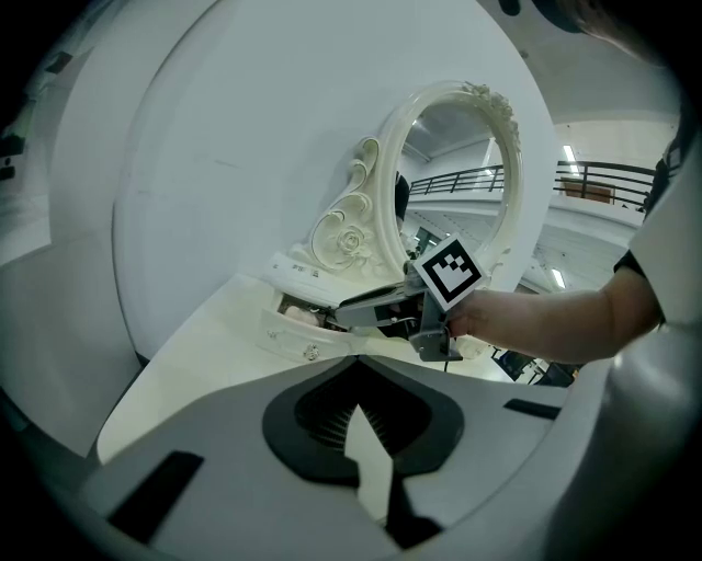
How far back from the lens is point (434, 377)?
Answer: 71 mm
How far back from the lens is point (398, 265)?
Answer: 424 mm
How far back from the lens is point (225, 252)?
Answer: 369 mm
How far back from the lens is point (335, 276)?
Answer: 398 mm
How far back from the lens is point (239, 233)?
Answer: 360 mm
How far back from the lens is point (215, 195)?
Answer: 312 mm
